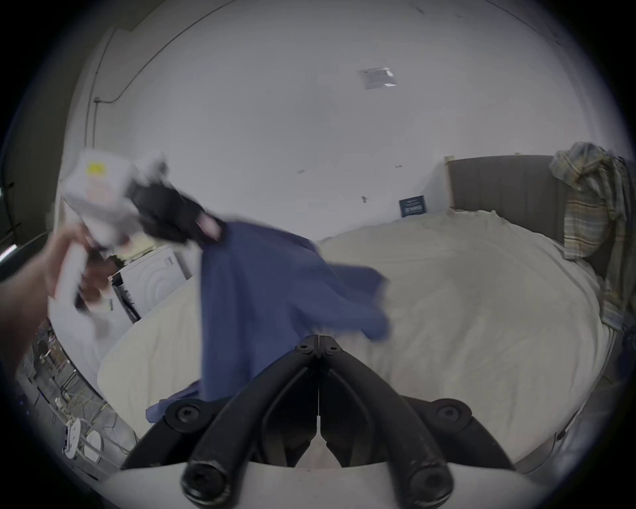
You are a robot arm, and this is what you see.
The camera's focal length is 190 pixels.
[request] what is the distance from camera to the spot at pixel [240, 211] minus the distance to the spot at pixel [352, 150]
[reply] It's 8.7 inches farther away.
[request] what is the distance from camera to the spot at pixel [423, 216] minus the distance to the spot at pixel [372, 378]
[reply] It's 34.7 inches farther away.
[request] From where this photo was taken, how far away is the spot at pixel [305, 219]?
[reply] The spot at pixel [305, 219] sits about 47.9 inches away.
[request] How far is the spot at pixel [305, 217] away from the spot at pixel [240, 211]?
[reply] Around 18.8 inches, point to point.
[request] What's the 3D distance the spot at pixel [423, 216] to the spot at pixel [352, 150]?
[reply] That's roughly 22.8 inches.
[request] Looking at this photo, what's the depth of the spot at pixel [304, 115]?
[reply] Estimated at 38.4 inches.
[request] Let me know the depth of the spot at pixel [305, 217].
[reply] The spot at pixel [305, 217] sits about 47.8 inches away.
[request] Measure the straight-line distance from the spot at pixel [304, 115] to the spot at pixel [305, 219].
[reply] I'd say 27.1 inches.
